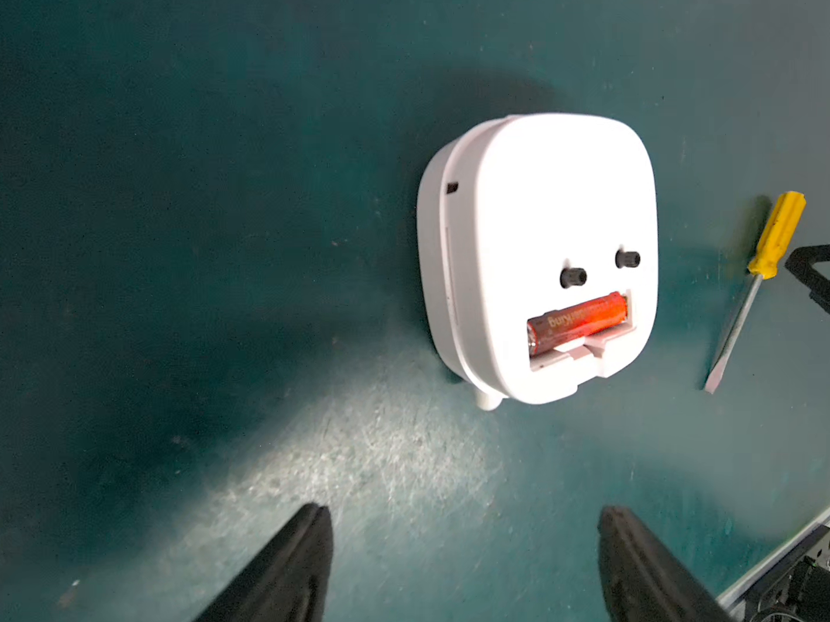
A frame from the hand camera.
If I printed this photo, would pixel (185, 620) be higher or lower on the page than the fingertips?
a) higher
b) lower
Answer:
b
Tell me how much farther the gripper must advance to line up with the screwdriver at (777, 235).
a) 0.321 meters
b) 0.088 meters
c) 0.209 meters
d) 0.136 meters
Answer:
c
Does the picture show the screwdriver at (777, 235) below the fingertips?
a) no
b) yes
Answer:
a
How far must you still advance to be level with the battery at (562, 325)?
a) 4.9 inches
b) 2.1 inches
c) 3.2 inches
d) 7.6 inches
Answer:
b
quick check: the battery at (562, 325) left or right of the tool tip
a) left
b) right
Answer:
b
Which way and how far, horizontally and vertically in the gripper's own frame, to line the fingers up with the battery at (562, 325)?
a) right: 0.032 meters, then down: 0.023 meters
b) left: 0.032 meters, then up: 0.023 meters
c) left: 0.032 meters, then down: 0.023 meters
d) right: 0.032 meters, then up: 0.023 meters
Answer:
d
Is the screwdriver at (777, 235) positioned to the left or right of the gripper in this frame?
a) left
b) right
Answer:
b
